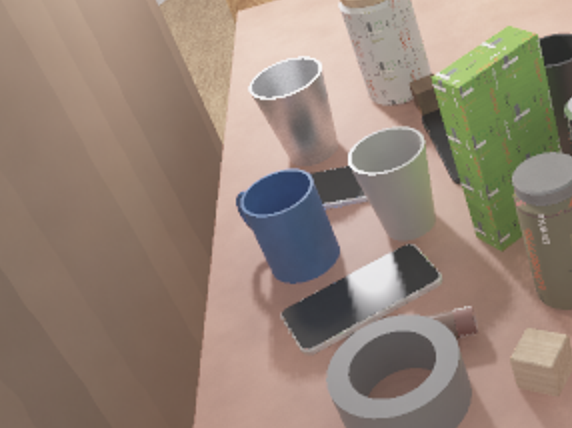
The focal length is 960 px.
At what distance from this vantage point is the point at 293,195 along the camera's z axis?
102.3cm

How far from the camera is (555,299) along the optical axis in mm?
829

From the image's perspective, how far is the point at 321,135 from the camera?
1.15 m

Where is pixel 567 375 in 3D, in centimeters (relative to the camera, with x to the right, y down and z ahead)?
(23.1, 13.3, 77.3)

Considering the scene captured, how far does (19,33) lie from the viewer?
1075mm

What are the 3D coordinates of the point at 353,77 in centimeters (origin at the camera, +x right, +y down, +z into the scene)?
(9.1, -18.6, 130.9)

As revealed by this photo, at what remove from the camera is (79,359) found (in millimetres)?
991

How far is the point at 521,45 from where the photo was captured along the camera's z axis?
2.772 feet

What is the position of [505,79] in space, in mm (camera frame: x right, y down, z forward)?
(195, -121, 848)

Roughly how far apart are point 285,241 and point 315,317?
0.276 feet

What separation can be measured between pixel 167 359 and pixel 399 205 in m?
0.41

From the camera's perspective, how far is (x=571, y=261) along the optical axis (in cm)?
79.6

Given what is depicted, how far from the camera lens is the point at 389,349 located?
0.84 m

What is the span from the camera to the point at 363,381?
833 mm
